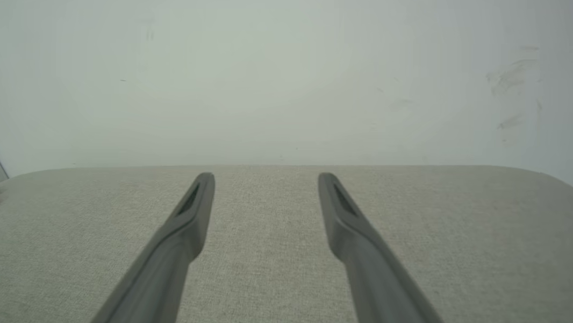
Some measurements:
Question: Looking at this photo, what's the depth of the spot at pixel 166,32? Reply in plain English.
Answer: About 54.9 cm from the camera.

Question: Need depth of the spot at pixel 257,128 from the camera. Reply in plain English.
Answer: 61.8 cm.

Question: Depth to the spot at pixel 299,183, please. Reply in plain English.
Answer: It's about 40.3 cm away.

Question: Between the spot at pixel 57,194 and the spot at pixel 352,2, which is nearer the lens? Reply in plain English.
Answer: The spot at pixel 57,194.

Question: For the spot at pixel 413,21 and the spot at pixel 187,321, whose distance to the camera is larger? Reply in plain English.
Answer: The more distant is the spot at pixel 413,21.

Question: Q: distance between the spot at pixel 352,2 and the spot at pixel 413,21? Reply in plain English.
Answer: Around 11.9 cm, point to point.

